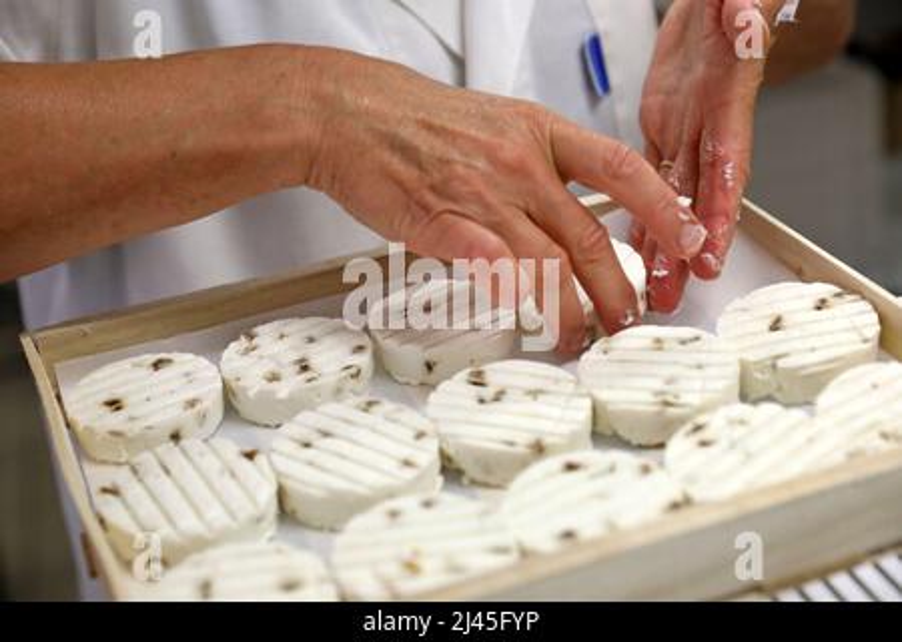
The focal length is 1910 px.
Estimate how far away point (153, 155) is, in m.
0.83
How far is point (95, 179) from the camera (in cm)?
83.3
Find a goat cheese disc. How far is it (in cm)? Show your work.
Position in the image: (249, 576)
Opposite edges: (153, 586), (327, 572)
Apparent size = √((327 - 153)² + (586 - 572)²) = 175 px
Actual size ≈ 6.5 cm
Distance = focal length × actual size / apparent size = 1910 × 6.5 / 175 = 70.9 cm
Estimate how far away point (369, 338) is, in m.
0.86
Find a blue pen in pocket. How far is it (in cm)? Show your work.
Position in the image: (596, 65)
Opposite edges: (590, 35), (604, 97)
Apparent size = √((604 - 590)² + (97 - 35)²) = 64 px
Actual size ≈ 3.3 cm
Distance = focal length × actual size / apparent size = 1910 × 3.3 / 64 = 98.5 cm
